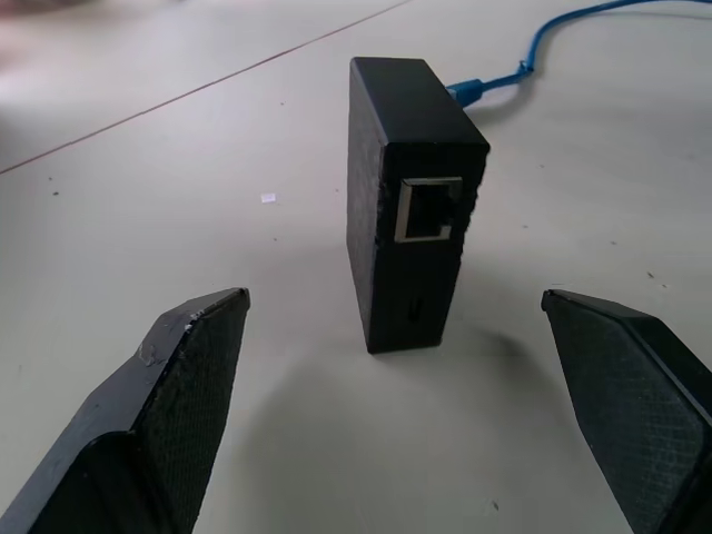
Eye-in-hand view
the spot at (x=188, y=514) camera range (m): 0.068
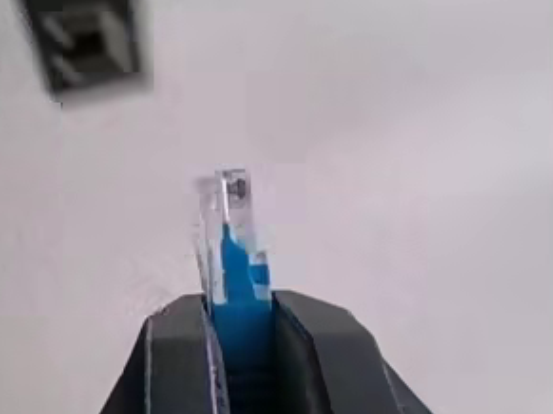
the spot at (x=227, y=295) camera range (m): 0.091
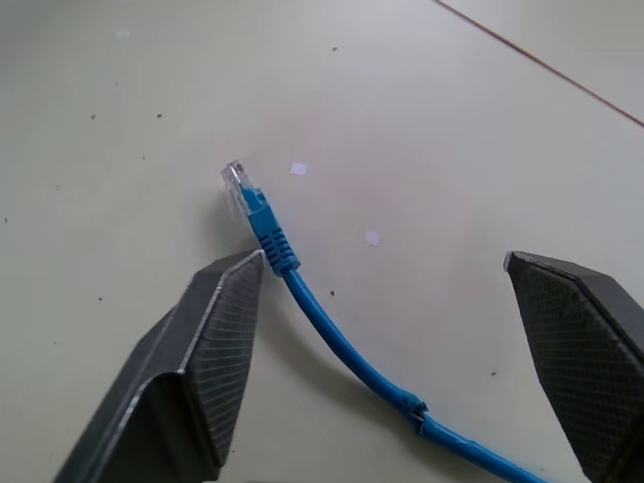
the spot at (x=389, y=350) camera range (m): 0.119
